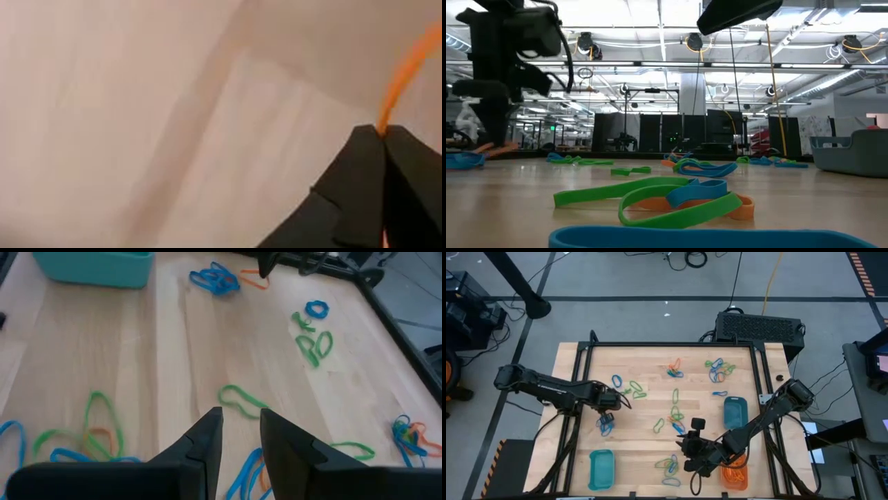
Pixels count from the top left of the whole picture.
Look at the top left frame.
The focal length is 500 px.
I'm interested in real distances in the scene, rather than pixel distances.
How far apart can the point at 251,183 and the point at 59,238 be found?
72 mm

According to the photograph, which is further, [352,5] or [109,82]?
[109,82]

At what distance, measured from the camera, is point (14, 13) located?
0.164 metres

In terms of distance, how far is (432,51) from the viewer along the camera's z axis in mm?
125

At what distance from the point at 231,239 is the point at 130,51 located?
66 mm

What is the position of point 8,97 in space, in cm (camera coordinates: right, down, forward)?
(-6.5, -0.9, 17.5)

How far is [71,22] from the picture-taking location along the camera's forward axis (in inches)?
6.24

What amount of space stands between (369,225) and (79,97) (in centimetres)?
12.2

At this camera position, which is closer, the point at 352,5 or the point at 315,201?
the point at 315,201

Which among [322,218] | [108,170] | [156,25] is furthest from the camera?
[108,170]

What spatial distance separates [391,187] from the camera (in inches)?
3.27

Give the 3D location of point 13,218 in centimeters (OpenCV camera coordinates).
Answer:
(-6.8, 3.1, 19.1)

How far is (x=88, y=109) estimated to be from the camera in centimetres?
16.7

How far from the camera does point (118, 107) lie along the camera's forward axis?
16.3cm

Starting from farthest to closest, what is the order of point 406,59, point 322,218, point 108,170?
point 108,170 → point 406,59 → point 322,218

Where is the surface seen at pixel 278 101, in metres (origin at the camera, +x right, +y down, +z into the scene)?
(0.017, -0.007, 0.145)

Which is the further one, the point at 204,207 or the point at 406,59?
the point at 204,207

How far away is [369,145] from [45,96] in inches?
4.50

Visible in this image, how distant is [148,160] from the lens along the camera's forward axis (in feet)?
0.544

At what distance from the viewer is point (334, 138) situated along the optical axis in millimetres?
142

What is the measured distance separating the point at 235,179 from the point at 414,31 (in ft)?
0.230

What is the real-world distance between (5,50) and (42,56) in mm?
13

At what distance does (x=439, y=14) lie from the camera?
0.121m
